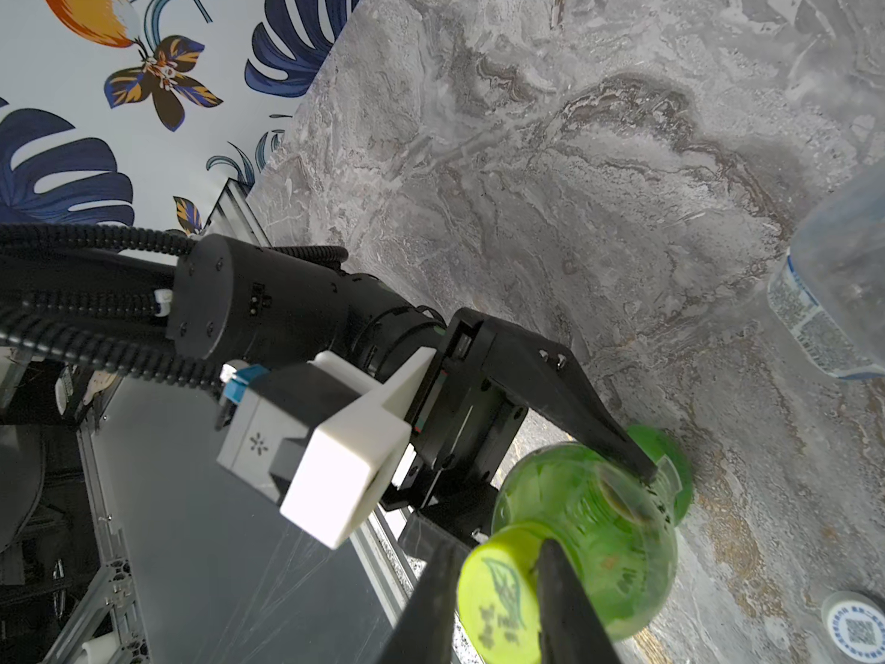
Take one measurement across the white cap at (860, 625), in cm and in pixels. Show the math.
True size ≈ 3.0 cm
Edge pixels: (838, 647), (879, 608)
Apparent size = √((879 − 838)² + (647 − 608)²) = 57 px
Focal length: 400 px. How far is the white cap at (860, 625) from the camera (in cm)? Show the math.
Distance from the camera = focal length × true size ÷ apparent size = 400 × 3.0 ÷ 57 = 21.1 cm
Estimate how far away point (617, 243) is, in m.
0.33
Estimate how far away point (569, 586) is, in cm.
8.1
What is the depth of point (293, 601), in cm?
44.0
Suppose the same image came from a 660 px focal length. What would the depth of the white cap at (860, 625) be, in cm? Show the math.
Distance from the camera = focal length × true size ÷ apparent size = 660 × 3.0 ÷ 57 = 34.7 cm
